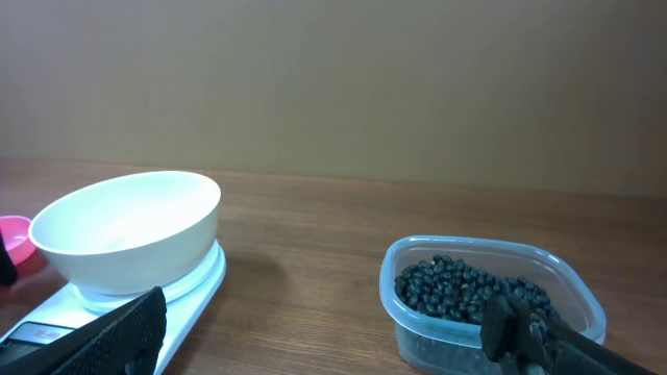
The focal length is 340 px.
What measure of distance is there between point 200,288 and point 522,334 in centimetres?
31.8

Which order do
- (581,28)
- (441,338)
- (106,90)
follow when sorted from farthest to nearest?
(106,90), (581,28), (441,338)

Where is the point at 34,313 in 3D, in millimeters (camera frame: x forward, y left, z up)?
(311, 275, -118)

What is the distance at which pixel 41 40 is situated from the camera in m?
0.643

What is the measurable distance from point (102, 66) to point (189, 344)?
59.1 centimetres

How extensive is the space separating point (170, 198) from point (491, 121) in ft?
1.633

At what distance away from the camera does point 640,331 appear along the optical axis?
1.026 feet

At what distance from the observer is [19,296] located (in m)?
0.363

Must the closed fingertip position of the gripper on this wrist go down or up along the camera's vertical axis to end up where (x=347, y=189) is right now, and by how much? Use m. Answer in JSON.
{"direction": "up", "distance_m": 0.031}

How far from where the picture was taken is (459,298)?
28.3 cm

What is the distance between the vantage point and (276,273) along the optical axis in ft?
1.292

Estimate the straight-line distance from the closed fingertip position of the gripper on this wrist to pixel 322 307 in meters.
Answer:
0.264

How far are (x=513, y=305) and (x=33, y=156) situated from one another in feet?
3.257

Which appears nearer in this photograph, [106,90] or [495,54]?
[495,54]

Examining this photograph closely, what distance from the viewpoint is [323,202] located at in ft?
1.806

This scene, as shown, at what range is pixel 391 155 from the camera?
24.07 inches

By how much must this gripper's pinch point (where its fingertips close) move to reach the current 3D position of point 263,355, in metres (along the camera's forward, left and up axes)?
(0.199, 0.058, -0.113)

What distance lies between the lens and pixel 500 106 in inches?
21.42

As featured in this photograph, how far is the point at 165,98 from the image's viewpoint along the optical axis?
0.645m

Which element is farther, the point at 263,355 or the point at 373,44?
the point at 373,44

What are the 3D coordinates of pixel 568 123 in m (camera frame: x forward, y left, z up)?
(0.536, -0.381, 0.101)

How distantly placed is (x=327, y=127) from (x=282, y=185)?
0.436 ft

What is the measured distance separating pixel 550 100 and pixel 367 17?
316mm

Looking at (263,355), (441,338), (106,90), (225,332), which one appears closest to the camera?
(441,338)

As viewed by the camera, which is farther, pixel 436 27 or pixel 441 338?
pixel 436 27

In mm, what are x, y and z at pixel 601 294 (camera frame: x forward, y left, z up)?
(357, -290, -115)

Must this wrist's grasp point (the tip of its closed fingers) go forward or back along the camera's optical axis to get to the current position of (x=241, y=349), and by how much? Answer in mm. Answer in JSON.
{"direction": "forward", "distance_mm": 205}
